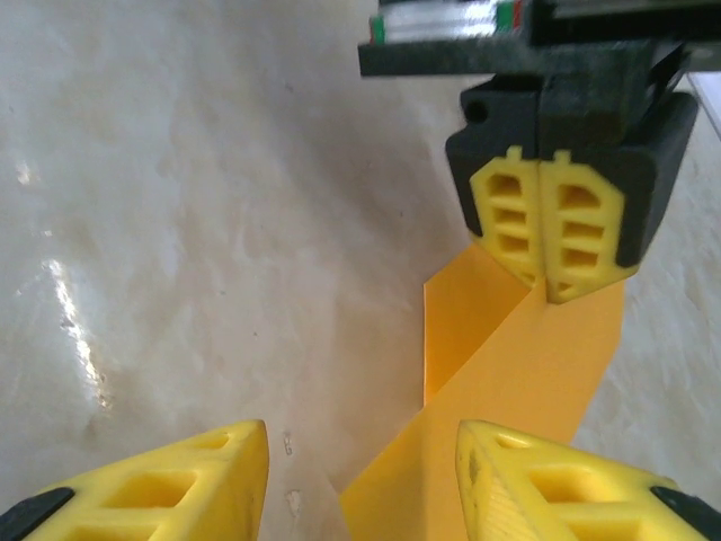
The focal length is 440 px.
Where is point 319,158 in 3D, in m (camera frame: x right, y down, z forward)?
(-0.017, -0.047, 0.177)

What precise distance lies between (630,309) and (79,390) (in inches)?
11.08

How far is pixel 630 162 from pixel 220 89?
0.14 m

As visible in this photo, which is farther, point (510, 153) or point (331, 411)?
point (331, 411)

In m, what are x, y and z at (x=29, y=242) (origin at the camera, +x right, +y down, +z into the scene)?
(-0.088, -0.009, 0.116)

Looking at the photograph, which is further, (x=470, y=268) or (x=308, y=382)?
(x=470, y=268)

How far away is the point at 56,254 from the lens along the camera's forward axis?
11.9cm

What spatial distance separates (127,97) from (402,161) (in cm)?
11.2

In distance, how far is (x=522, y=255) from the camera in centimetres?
13.8

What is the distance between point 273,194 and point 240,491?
10.9 cm

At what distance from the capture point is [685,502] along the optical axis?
0.06 metres

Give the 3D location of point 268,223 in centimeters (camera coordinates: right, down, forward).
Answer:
(-3.2, -1.8, 15.6)

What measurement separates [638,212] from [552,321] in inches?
2.62

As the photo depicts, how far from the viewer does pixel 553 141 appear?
0.10m

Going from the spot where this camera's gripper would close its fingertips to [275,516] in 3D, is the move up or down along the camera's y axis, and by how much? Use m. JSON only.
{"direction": "down", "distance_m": 0.034}

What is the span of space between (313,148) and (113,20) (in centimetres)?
8.0

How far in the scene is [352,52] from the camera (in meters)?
0.21

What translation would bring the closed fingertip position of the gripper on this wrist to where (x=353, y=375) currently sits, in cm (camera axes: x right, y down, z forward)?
(-0.3, 0.0, 6.1)

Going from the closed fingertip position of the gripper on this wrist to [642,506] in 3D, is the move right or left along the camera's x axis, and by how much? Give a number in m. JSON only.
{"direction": "right", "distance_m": 0.037}

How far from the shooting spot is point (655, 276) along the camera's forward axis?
298 mm

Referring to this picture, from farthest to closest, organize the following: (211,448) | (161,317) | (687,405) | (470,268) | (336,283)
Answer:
1. (687,405)
2. (470,268)
3. (336,283)
4. (161,317)
5. (211,448)

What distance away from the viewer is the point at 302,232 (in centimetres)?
16.2

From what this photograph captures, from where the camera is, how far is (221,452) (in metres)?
0.07

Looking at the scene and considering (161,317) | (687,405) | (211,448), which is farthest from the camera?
(687,405)

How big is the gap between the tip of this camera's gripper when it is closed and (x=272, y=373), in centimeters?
5.4

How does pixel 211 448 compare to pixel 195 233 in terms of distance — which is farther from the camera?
pixel 195 233

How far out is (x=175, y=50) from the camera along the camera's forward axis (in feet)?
0.52
